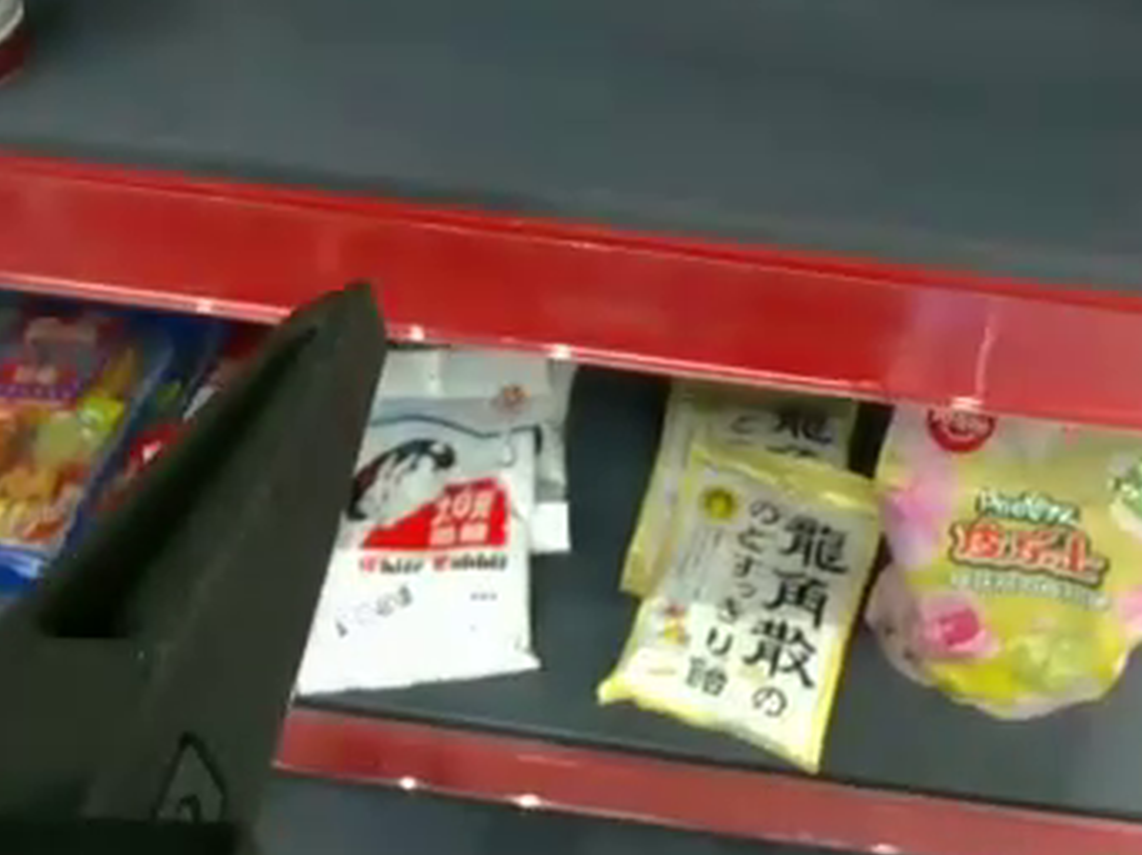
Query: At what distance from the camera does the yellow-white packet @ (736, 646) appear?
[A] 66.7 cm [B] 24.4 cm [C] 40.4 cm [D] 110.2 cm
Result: A
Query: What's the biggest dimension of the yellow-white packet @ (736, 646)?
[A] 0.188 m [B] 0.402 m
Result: A
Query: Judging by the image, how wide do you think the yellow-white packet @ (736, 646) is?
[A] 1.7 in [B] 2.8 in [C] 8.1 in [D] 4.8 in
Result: D
